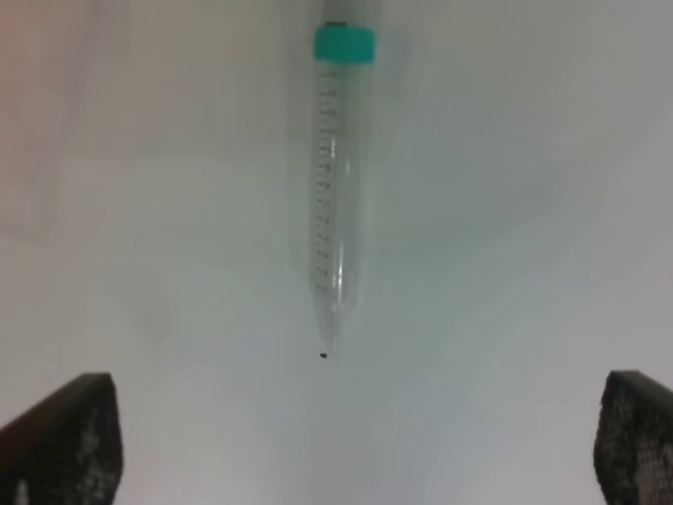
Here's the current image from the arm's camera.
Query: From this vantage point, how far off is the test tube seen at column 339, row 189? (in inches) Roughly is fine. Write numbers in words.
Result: Nine inches.
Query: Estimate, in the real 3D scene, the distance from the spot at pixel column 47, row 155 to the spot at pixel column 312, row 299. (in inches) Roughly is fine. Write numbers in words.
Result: Four inches.
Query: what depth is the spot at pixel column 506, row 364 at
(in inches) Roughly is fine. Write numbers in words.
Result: Ten inches.
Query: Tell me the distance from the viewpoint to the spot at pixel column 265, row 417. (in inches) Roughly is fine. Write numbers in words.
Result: Ten inches.
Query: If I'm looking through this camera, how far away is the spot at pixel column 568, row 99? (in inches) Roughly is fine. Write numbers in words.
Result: Nine inches.
